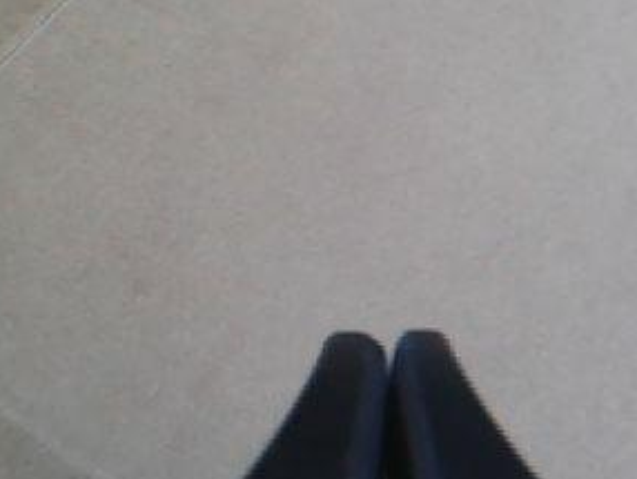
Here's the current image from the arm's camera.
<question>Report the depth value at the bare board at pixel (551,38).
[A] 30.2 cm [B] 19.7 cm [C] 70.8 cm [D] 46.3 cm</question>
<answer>A</answer>
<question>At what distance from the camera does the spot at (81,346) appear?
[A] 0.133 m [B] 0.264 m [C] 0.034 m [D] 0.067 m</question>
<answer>B</answer>
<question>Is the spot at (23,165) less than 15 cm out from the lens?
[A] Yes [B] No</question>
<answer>B</answer>
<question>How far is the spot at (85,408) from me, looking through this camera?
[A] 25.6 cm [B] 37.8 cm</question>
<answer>A</answer>
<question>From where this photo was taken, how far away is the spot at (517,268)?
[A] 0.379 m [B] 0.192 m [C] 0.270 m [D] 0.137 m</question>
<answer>C</answer>
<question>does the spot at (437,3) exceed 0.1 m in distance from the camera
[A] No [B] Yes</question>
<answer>B</answer>
